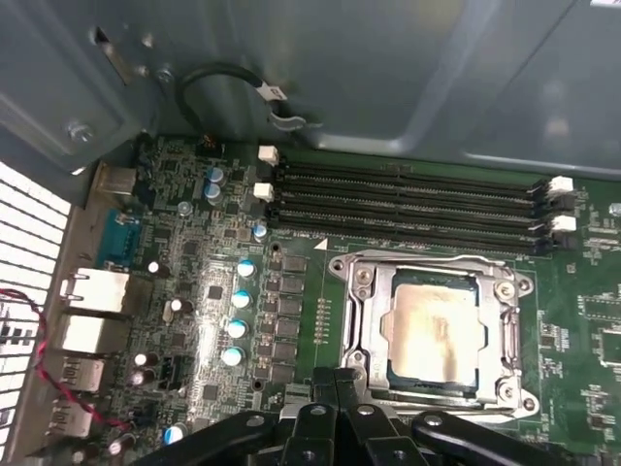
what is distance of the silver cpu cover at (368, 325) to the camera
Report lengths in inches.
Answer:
7.1 in
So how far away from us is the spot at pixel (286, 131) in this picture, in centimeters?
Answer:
19.9 cm
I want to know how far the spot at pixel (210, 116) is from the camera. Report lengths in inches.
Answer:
7.5 in
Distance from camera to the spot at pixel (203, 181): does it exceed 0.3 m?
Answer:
no
